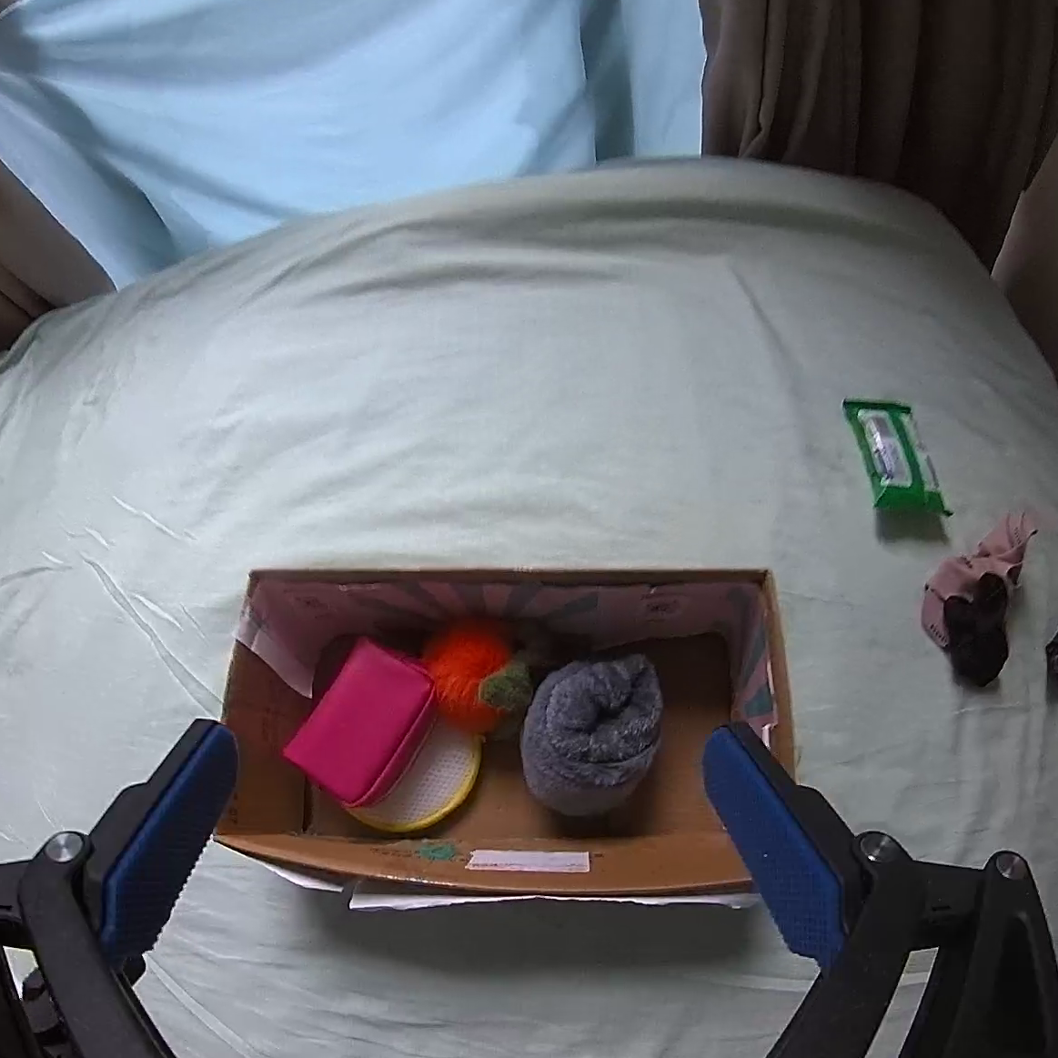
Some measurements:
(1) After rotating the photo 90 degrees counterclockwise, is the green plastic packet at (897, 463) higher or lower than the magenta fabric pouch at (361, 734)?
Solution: Higher
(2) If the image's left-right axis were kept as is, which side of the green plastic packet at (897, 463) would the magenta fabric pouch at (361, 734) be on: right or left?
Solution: Left
